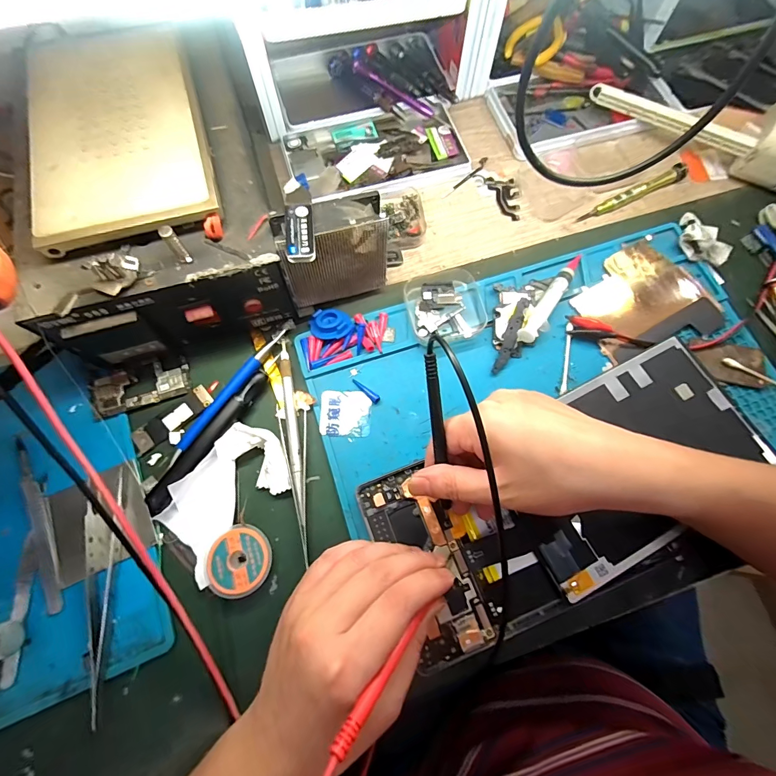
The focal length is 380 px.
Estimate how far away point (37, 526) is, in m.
0.269
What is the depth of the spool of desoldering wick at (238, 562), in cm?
26.3
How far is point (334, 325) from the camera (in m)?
0.312
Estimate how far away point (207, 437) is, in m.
0.278
